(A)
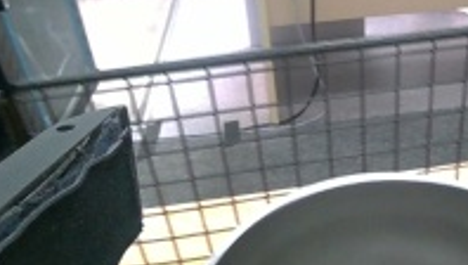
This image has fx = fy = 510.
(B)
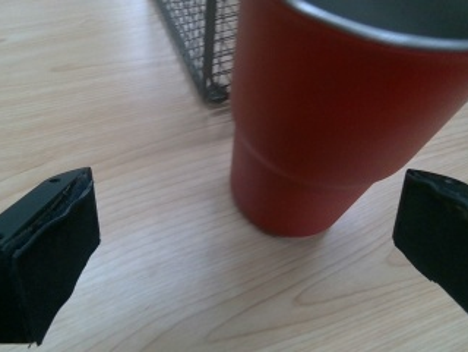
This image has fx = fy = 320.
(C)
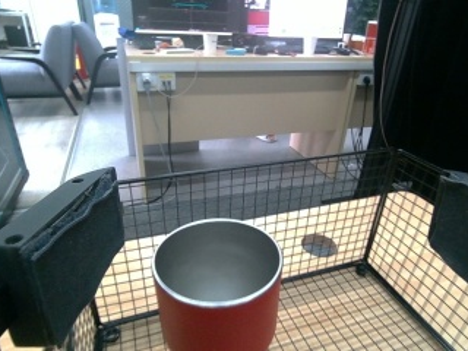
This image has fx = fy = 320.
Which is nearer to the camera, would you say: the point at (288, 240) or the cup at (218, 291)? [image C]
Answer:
The cup at (218, 291) is in front.
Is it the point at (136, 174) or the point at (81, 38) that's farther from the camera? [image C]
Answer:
the point at (81, 38)
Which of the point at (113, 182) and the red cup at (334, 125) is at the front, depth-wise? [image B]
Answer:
The nearer one is the red cup at (334, 125).
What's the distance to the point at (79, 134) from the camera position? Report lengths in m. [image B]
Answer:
Depth: 0.21 metres.
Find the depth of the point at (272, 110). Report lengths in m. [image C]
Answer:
Roughly 1.69 metres.
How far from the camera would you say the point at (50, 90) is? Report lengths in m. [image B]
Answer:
Estimated at 0.23 metres.
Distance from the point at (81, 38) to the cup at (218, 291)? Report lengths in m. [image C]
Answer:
About 3.30 metres, straight-line.
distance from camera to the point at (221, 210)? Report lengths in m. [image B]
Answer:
The point at (221, 210) sits about 0.19 metres away.
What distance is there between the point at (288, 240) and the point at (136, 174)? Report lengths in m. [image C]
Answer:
Estimated: 1.63 metres.
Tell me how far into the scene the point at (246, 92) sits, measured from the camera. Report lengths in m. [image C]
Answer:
About 1.59 metres.
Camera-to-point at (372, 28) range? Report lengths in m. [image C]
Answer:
It's about 1.80 metres away.
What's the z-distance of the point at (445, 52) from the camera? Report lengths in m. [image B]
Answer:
It's about 0.07 metres away.
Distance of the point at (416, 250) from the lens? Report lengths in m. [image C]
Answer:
It's roughly 0.44 metres from the lens.
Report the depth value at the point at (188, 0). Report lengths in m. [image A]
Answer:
Looks like 2.71 metres.
